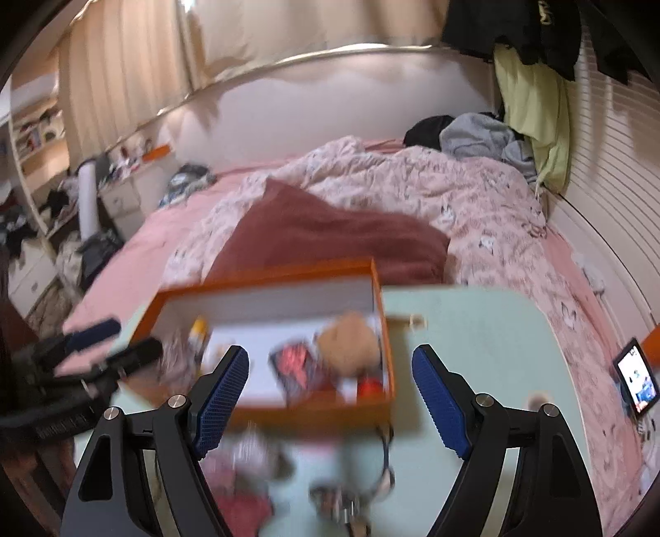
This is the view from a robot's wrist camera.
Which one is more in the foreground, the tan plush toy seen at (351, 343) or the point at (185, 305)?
I'd say the tan plush toy seen at (351, 343).

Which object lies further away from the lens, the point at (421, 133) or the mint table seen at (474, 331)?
My answer is the point at (421, 133).

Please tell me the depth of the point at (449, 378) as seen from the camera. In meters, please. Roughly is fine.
Somewhere near 0.08 m.

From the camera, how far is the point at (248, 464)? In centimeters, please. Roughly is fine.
Approximately 13 cm.

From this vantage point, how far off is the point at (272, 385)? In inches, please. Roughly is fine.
The camera is 8 in from the point at (272, 385).

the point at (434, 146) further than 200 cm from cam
no

